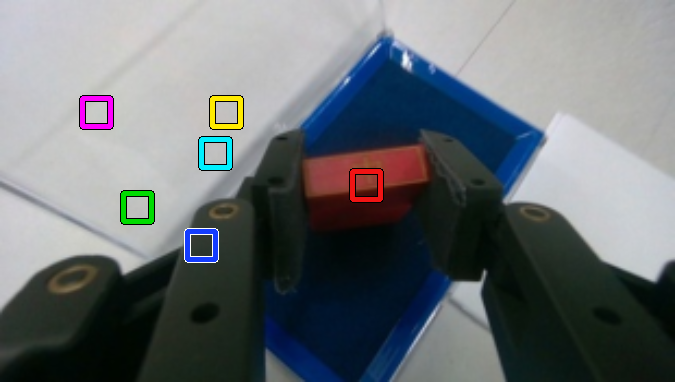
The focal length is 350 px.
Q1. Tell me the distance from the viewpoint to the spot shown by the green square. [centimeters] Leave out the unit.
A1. 14.7

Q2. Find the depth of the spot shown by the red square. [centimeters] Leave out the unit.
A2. 9.7

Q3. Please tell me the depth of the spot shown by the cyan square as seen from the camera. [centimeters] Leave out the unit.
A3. 15.5

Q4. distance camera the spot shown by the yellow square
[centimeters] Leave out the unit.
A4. 16.2

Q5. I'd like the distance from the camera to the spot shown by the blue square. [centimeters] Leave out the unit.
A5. 6.5

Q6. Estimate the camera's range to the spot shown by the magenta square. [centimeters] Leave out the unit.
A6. 16.0

